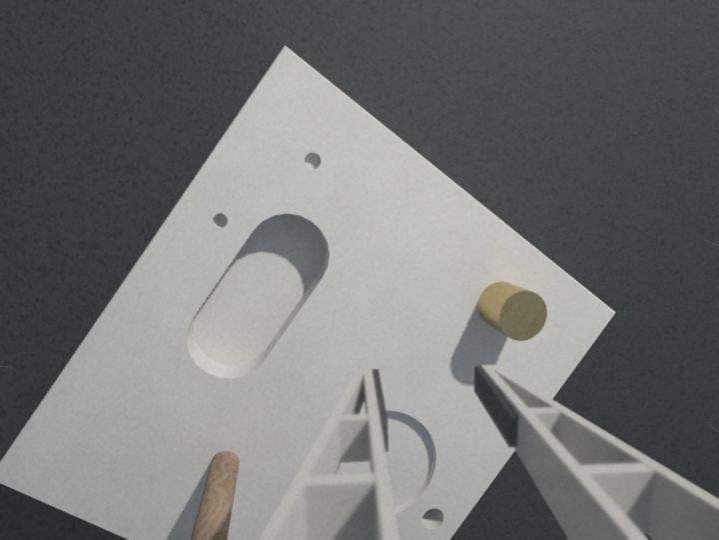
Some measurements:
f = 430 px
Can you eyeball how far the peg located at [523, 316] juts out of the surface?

~2 centimetres.

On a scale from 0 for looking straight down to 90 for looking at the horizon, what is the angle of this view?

~14 degrees.

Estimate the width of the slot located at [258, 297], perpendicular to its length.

~3 centimetres.

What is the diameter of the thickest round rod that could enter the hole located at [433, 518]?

~1 centimetre.

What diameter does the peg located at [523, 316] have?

~2 centimetres.

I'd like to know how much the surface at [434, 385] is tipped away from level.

~0 degrees.

